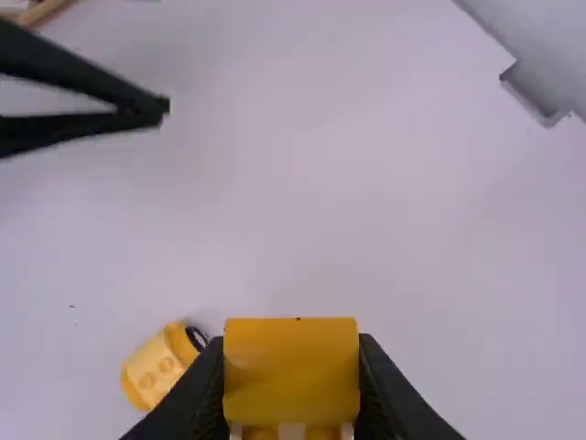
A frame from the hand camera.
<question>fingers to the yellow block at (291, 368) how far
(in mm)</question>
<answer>13 mm</answer>
